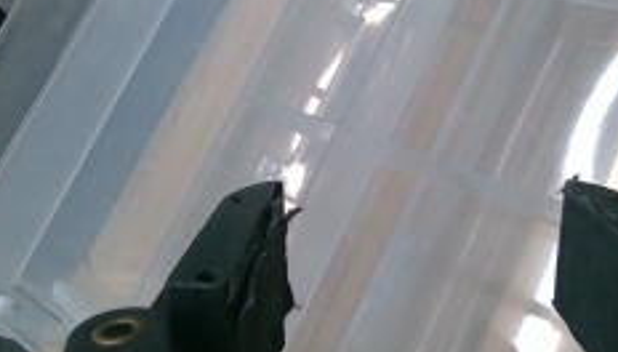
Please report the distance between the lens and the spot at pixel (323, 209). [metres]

The depth is 0.363 meters.

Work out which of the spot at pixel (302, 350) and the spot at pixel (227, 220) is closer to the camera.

It's the spot at pixel (227, 220).

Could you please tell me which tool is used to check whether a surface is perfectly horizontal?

A spirit level

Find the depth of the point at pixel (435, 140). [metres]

The point at pixel (435, 140) sits about 0.343 meters away.

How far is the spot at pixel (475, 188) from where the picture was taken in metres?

The spot at pixel (475, 188) sits about 0.322 meters away.

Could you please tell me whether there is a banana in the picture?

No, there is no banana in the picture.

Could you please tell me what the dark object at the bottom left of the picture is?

A gripper finger

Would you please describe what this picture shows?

A close view shows dark gripper fingers with ragged edges in front of a shiny, clear plastic surface with ridges and compartments.

